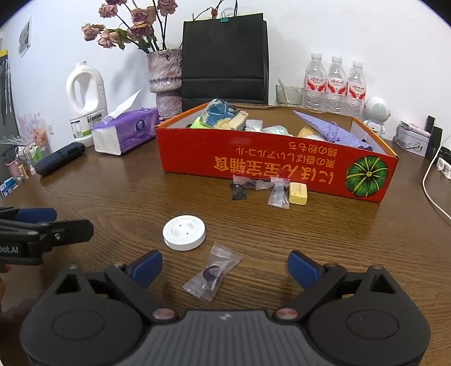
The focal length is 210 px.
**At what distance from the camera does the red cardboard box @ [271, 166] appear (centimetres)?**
approximately 25.5 centimetres

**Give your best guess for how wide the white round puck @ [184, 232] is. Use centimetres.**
approximately 4.2 centimetres

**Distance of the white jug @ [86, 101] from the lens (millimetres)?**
approximately 435 millimetres

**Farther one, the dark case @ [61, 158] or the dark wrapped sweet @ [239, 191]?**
the dark case

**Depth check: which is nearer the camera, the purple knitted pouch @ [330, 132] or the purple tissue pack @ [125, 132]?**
the purple knitted pouch

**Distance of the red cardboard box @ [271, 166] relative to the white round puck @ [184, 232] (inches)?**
approximately 5.3 inches

